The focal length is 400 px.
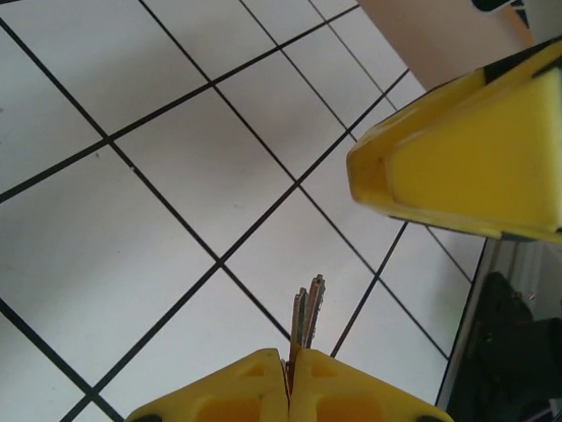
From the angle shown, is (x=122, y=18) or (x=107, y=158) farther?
(x=122, y=18)

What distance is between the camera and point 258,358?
3.31 inches

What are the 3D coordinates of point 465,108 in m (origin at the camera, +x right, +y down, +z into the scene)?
(0.043, -0.024, 0.093)

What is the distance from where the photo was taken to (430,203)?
97mm

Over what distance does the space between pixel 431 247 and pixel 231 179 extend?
215mm

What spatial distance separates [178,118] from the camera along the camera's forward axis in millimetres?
276

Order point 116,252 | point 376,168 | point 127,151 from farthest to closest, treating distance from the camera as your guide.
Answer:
point 127,151 > point 116,252 > point 376,168

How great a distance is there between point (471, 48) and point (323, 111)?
0.882 ft

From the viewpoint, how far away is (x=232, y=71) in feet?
1.069

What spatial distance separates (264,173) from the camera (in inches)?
11.87

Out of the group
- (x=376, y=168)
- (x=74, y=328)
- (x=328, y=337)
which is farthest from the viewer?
(x=328, y=337)

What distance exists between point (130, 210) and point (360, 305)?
0.181 m

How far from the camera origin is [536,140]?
0.272ft

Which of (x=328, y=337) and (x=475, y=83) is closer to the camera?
(x=475, y=83)

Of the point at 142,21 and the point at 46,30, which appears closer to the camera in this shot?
the point at 46,30

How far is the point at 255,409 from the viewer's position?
7.1 centimetres

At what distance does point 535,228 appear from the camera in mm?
86

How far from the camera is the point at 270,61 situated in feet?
1.176

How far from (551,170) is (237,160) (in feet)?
0.749

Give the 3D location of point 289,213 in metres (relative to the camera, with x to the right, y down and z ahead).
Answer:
(0.006, 0.002, 0.300)

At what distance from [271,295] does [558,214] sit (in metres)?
0.199

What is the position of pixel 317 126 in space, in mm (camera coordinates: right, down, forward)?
(32, -74, 360)

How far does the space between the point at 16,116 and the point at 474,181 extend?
228 millimetres
